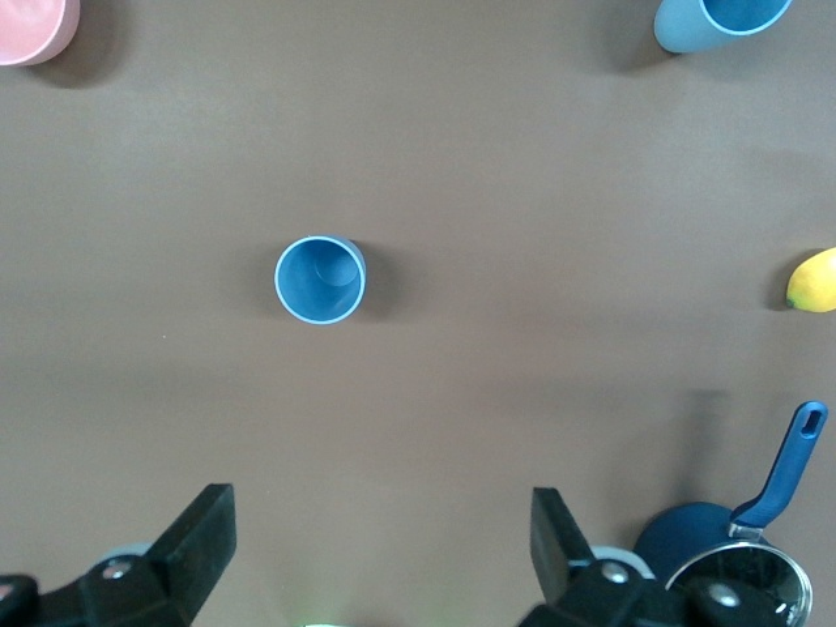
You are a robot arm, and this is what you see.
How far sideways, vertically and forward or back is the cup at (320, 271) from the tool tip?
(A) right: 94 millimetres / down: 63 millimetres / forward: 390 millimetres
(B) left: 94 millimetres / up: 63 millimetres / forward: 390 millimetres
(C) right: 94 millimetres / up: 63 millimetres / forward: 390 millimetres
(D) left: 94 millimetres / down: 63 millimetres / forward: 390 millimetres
(B)
